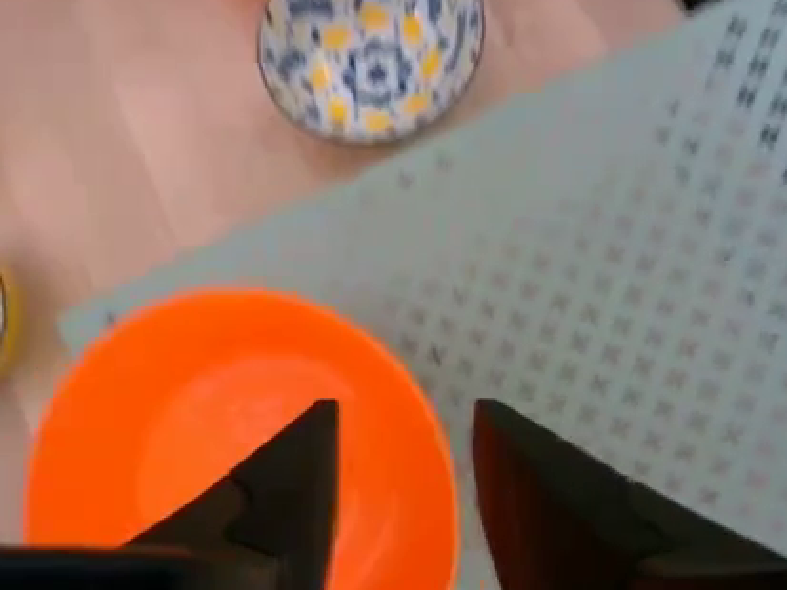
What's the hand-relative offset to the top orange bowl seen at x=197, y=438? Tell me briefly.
About 5.4cm to the left, 4.8cm down and 7.7cm forward.
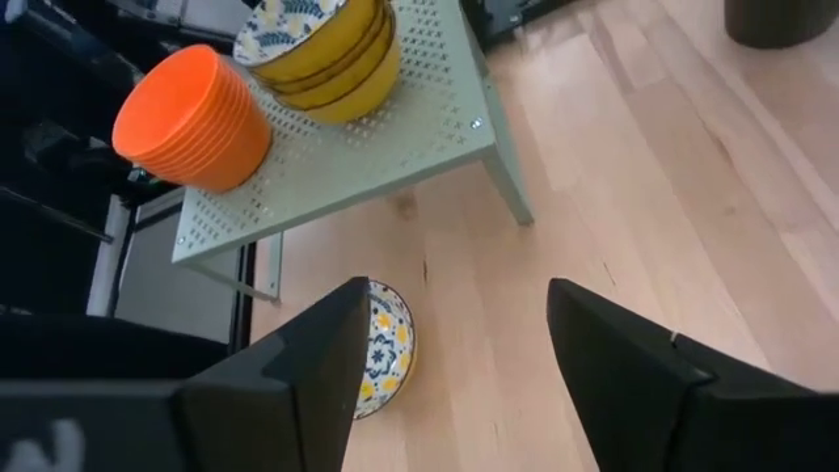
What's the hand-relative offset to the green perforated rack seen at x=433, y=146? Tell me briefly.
About 0.1cm to the left, 0.6cm up and 23.4cm forward.
